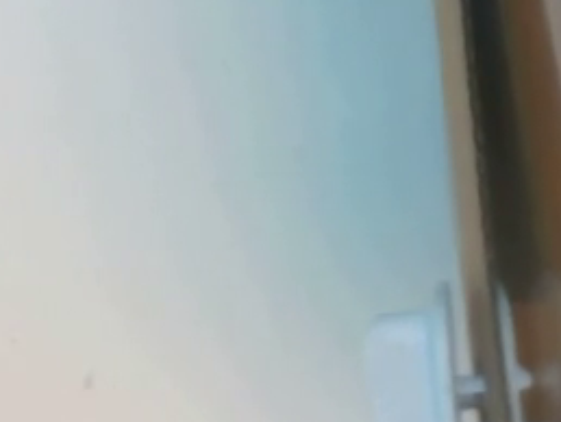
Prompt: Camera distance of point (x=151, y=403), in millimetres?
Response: It's roughly 338 mm from the lens.

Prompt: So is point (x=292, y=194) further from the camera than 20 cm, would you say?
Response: Yep.

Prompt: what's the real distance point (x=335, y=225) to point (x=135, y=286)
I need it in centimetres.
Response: I get 5.6 cm.

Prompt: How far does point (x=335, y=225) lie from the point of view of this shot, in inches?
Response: Depth: 13.9 in.

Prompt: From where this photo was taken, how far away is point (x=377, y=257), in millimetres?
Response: Approximately 355 mm.

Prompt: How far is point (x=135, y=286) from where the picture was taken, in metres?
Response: 0.341 m, roughly.

